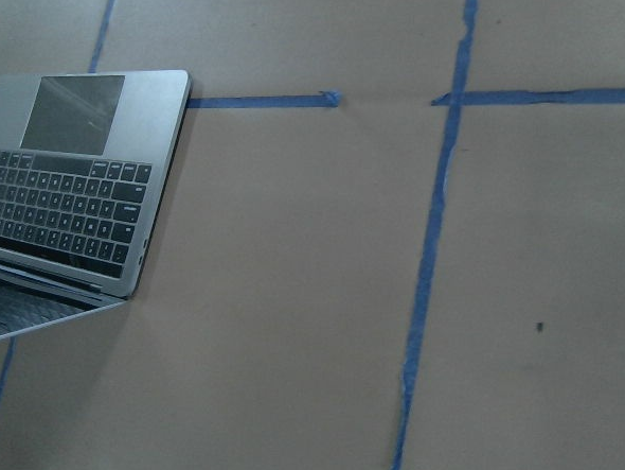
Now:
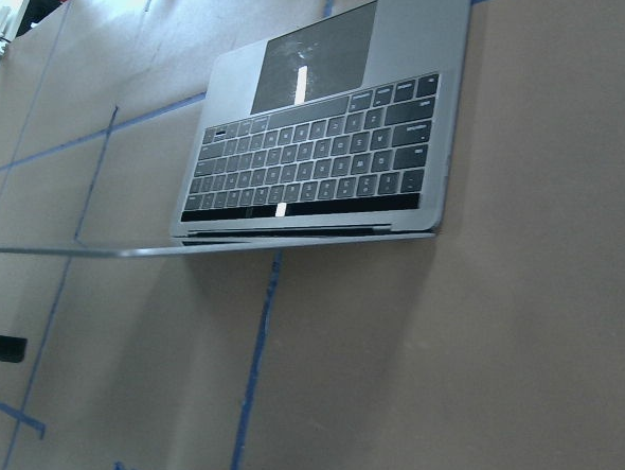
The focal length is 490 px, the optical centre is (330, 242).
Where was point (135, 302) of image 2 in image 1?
out of view
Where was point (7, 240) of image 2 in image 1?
out of view
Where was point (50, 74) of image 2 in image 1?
out of view
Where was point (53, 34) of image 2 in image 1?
out of view
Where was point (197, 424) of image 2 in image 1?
out of view
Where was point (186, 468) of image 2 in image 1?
out of view
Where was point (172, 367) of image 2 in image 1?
out of view
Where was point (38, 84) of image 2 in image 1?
out of view
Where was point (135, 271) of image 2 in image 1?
out of view
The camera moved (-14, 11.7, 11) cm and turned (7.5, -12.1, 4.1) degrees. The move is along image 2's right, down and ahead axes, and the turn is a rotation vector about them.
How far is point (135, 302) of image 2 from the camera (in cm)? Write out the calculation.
Match in image 1: out of view, so can't triangulate
Estimated depth ≈ 51.9 cm
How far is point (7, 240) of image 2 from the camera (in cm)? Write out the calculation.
Match in image 1: out of view, so can't triangulate
Estimated depth ≈ 83.2 cm
